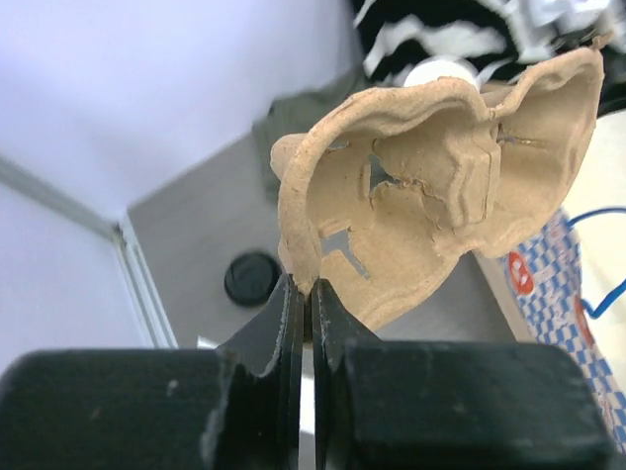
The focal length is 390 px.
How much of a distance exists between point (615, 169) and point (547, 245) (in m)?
0.357

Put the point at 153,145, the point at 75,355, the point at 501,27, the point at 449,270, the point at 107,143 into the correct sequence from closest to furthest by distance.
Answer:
1. the point at 75,355
2. the point at 449,270
3. the point at 501,27
4. the point at 107,143
5. the point at 153,145

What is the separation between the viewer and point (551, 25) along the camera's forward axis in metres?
0.273

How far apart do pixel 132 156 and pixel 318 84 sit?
393 mm

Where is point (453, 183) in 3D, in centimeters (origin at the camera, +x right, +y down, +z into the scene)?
(5.9, -2.1, 16.2)

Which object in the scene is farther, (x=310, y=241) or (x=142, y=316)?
(x=142, y=316)

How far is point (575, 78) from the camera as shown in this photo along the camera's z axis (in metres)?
0.189

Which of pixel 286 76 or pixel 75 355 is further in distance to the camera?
pixel 286 76

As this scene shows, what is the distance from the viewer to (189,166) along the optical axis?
79.5cm

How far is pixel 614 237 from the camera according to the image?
569 millimetres

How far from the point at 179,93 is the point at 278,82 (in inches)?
7.48

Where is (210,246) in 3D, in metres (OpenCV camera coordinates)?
(-0.190, 0.022, 0.717)

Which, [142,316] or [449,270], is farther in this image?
[142,316]

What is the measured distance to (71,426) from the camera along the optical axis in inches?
1.18

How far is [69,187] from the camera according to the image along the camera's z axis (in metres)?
0.694

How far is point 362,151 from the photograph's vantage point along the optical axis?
0.549 ft

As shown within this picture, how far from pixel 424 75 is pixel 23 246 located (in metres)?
0.597

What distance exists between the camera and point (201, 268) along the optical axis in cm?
70.4

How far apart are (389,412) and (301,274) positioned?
0.323ft

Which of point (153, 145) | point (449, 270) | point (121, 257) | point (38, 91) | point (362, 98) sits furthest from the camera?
point (121, 257)

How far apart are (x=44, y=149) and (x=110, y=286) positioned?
25.2cm

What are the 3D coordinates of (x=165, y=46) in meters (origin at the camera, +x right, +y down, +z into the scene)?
(-0.224, -0.288, 0.588)

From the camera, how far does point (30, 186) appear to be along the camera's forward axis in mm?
628
